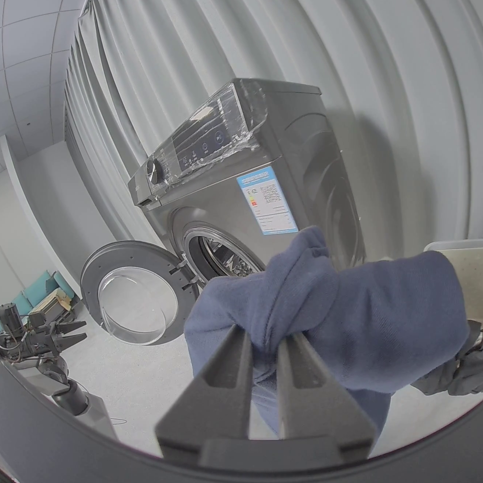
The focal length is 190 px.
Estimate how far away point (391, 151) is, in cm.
53.2
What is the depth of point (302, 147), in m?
0.33
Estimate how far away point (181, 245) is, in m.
0.60
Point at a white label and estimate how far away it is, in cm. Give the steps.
Pixel: (261, 189)
Edges: (253, 171), (279, 233)
Size in pixels = √((279 − 253)² + (233 − 171)²) = 67 px
Actual size ≈ 10.9 cm
Depth = focal length × actual size / size in pixels = 190 × 10.9 / 67 = 30.9 cm
